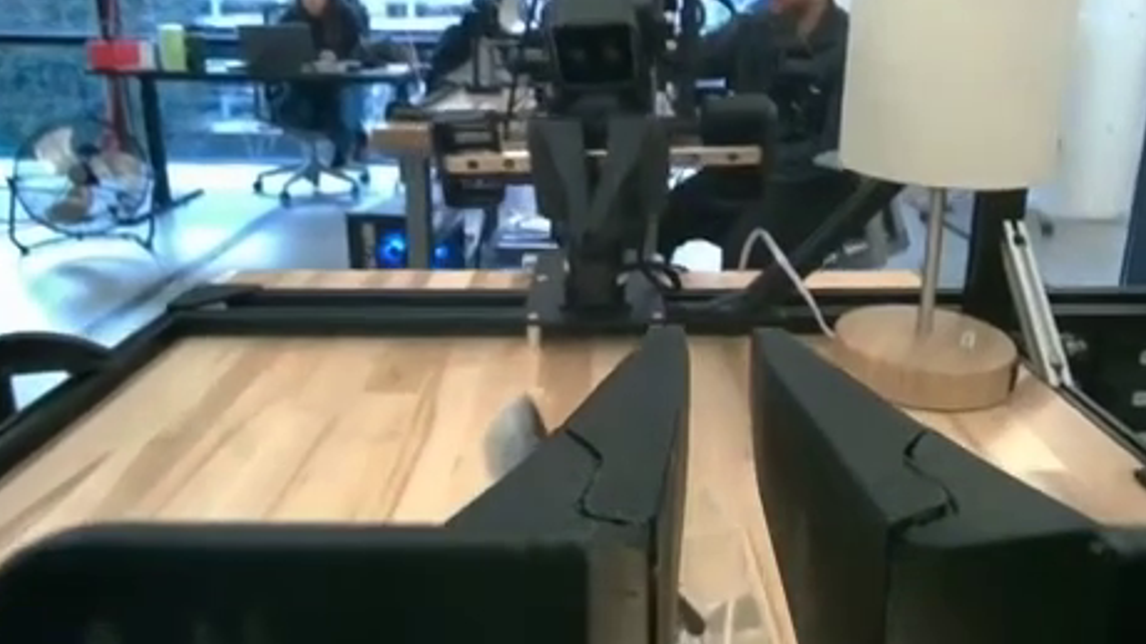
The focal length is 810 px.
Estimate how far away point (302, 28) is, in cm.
386.4
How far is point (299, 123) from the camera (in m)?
4.121
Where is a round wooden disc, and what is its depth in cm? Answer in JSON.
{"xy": [945, 371], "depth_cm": 60.5}
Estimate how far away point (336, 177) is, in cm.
434.3
